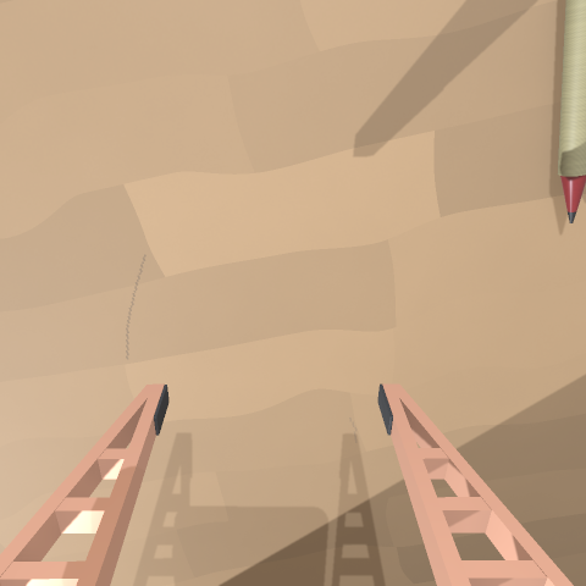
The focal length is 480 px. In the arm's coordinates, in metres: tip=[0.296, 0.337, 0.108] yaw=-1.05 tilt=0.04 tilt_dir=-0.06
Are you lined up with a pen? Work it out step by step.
Pen: at (579, 97)
Spot straight below the gripper: (270, 318)
Gap right in the image ≈ 0.094 m
Gap up in the image ≈ 0.077 m
Image right, in the arm's axes = (cos(yaw), sin(yaw)) = (cos(-1.05), sin(-1.05)) = (0.498, -0.867)
Image up, in the arm's axes = (-sin(yaw), cos(yaw)) = (0.867, 0.498)
Move = gap right × image right + gap up × image up = 0.094 × (0.498, -0.867) + 0.077 × (0.867, 0.498) = (0.114, -0.043) m
New position = tip + move = (0.296, 0.337) + (0.114, -0.043) = (0.410, 0.294) m
Length of the move = √(0.114² + (-0.043)²) = 0.122 m
Lined up (within 0.02 m)? 0.122 ≥ 0.02, so no
